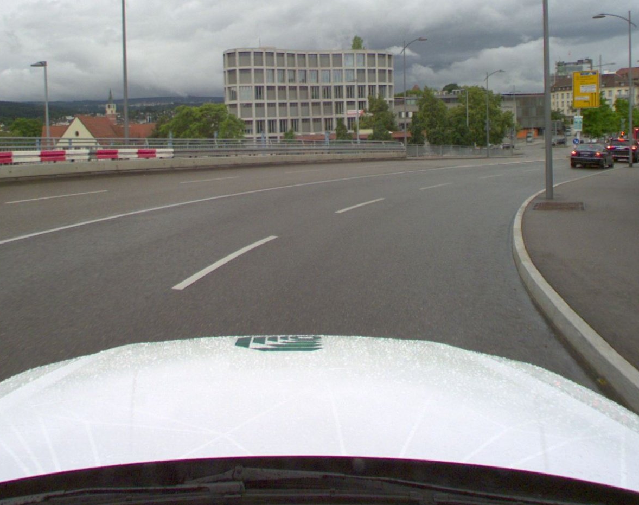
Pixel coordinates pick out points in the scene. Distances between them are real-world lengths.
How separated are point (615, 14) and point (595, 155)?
790cm

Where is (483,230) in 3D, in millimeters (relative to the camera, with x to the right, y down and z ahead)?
(2787, -428, 9569)

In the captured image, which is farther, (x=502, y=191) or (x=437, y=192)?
(x=502, y=191)

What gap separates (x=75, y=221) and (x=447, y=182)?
13.2 m

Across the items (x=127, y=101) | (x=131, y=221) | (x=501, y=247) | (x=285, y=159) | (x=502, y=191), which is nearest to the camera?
(x=501, y=247)

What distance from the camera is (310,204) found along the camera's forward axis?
11.9 metres

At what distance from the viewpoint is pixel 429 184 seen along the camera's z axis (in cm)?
1784

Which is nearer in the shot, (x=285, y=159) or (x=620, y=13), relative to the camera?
(x=285, y=159)

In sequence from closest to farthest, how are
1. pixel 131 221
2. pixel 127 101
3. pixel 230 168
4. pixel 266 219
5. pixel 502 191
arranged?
pixel 131 221
pixel 266 219
pixel 502 191
pixel 127 101
pixel 230 168

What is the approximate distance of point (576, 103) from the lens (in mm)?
54042

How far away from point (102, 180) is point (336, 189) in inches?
296

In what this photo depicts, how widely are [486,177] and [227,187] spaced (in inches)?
452

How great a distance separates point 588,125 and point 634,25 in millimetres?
37491

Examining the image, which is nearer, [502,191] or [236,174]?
[502,191]

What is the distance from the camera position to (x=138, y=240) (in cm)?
750

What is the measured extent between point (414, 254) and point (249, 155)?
21684mm

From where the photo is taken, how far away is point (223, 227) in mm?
8627

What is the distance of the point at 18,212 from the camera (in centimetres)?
945

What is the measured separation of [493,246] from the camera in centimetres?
803

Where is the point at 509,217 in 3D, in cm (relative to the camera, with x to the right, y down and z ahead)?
(379, -76, 1120)

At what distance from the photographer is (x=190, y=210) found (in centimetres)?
1035

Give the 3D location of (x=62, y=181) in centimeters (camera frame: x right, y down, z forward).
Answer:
(-800, -210, 1554)

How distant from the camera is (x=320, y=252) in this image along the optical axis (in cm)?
719
